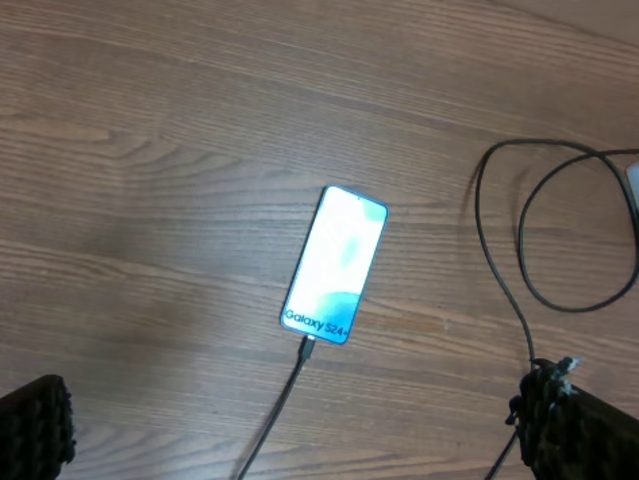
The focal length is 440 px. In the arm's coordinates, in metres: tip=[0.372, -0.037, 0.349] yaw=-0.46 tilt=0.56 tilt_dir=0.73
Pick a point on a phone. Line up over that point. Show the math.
Phone: at (345, 234)
Going straight down, the gripper lands at: (199, 298)
Error right in the image ~ 0.151 m
Error up in the image ~ 0.068 m
Image right, in the arm's axes = (cos(yaw), sin(yaw)) = (cos(-0.46), sin(-0.46)) = (0.896, -0.444)
Image up, in the arm's axes = (-sin(yaw), cos(yaw)) = (0.444, 0.896)
Move = error right * image right + error up * image up = 0.151 * (0.896, -0.444) + 0.068 * (0.444, 0.896) = (0.165, -0.006) m
Target = tip + move = (0.372, -0.037) + (0.165, -0.006) = (0.537, -0.043) m
Distance to move = sqrt(0.165**2 + (-0.006)**2) = 0.165 m
Lined up to begin with (within 0.02 m)? 0.165 >= 0.02, so no
